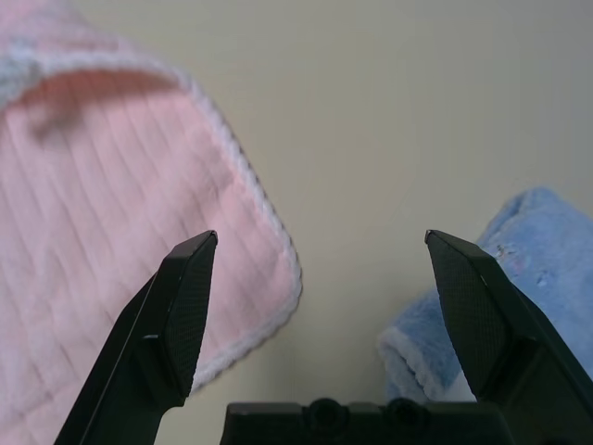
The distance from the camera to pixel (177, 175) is 0.21 metres.
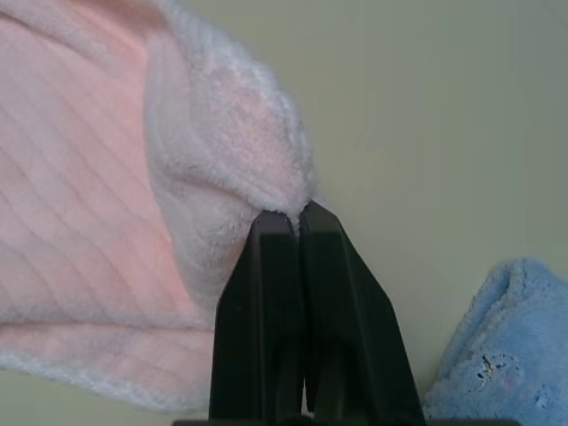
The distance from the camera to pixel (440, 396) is 0.19 metres.
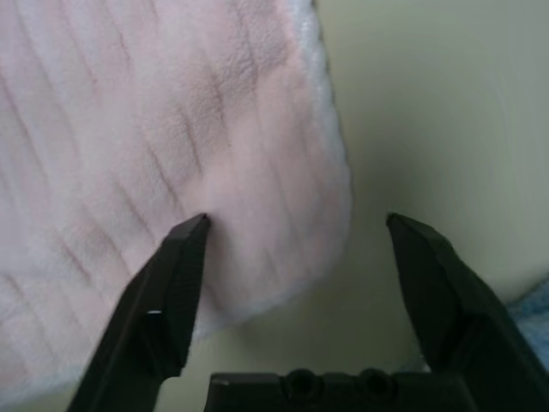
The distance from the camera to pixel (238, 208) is 0.12 metres.
